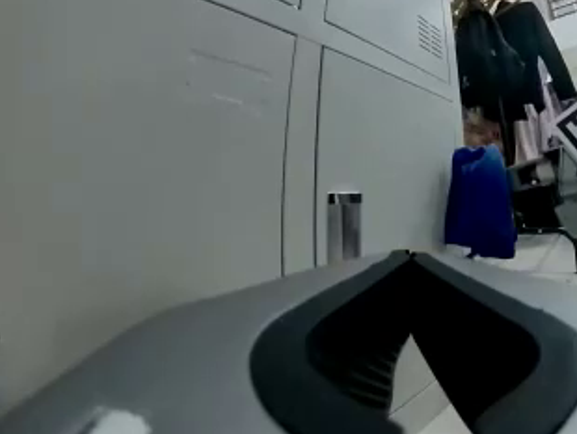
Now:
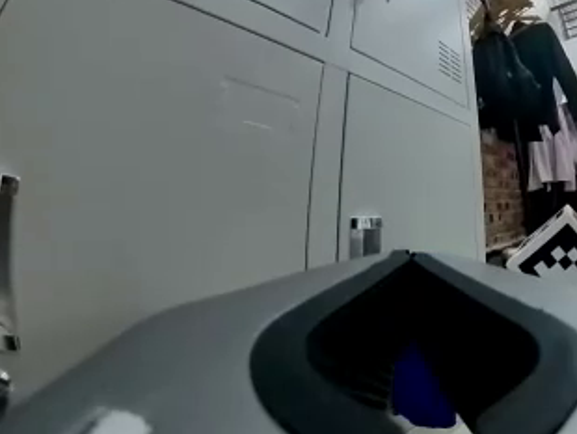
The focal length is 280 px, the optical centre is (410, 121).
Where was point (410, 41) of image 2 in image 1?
[387, 15]
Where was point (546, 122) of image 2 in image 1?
[531, 100]
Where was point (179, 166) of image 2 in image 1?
[148, 143]
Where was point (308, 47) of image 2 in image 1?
[280, 20]
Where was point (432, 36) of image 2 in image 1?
[412, 11]
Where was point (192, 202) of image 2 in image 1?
[162, 178]
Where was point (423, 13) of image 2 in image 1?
out of view
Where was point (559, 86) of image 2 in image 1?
[544, 65]
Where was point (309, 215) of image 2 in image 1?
[284, 190]
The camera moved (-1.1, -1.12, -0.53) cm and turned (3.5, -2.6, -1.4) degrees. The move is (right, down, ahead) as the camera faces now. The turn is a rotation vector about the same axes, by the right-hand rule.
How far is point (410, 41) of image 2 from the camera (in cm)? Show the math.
Match in image 1: (387, 15)
Lens distortion: small
Corrected for the turn = (387, 15) rotated by (-3.5, 2.6, 1.4) degrees = (402, 34)
Disparity in x = 402 - 410 = -8 px, too small to triangulate
Depth by eye: about 39.5 cm
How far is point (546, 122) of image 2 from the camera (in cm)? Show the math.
Match in image 1: (531, 100)
Lens distortion: too large to triangulate
Depth by eye: about 128.1 cm
